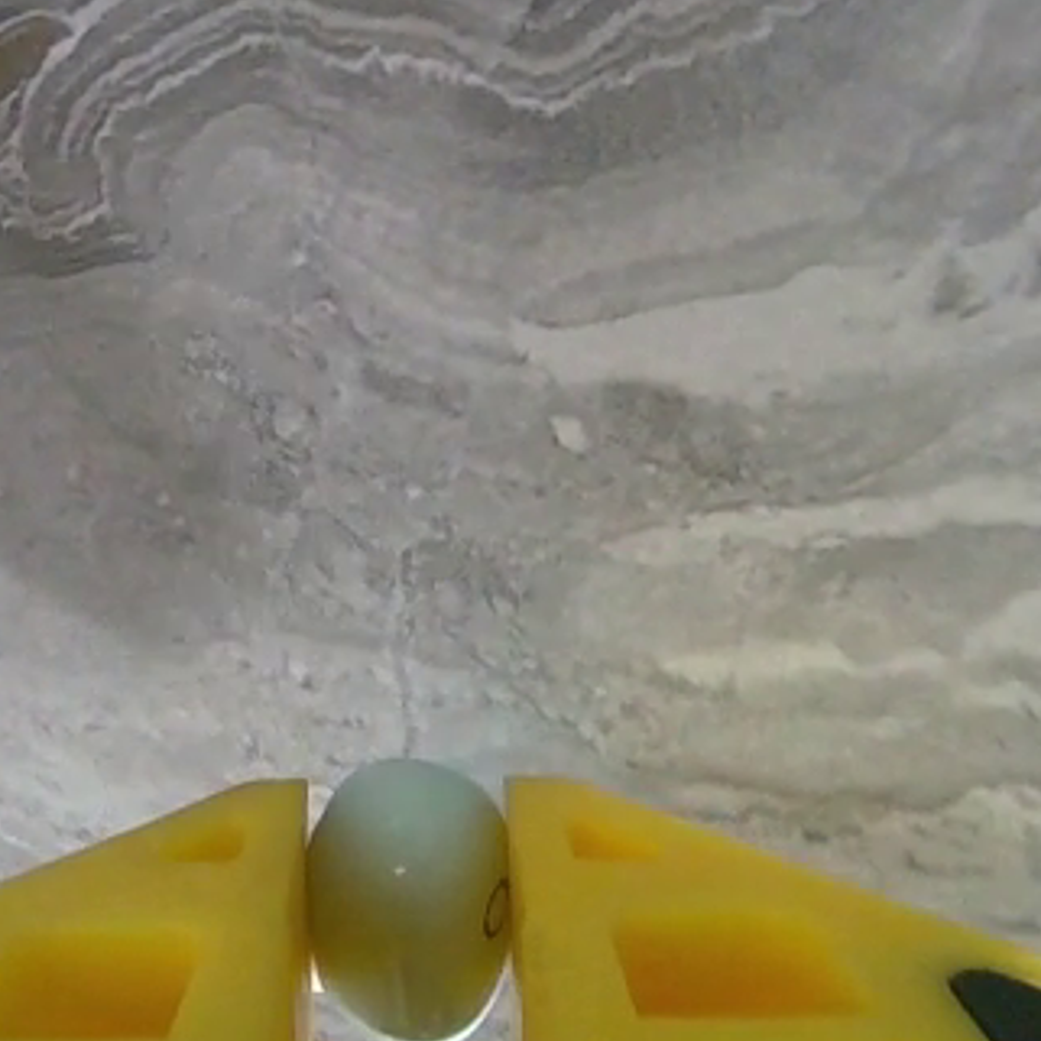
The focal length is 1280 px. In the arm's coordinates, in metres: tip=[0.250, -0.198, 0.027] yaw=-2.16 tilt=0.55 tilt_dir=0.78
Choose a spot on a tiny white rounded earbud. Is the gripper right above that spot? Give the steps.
Tiny white rounded earbud: at (406, 906)
Where the gripper would land: (494, 744)
Error right in the image: about 0.006 m, after correcting for the viewing angle (in raw pixels, the point is left of the landing spot)
Error up in the image: about 0.005 m, after correcting for the viewing angle (in raw pixels, the point is below the landing spot)
Image right, in the arm's axes = (cos(yaw), sin(yaw)) = (cos(-2.16), sin(-2.16)) = (-0.556, -0.831)
Image up, in the arm's axes = (-sin(yaw), cos(yaw)) = (0.831, -0.556)
Move = error right * image right + error up * image up = 0.006 * (-0.556, -0.831) + 0.005 * (0.831, -0.556) = (0.001, -0.008) m
New position = tip + move = (0.250, -0.198) + (0.001, -0.008) = (0.251, -0.206) m
Distance to move = sqrt(0.001^2 + (-0.008)^2) = 0.008 m
Lined up (within 0.02 m)? 0.008 < 0.02, so yes
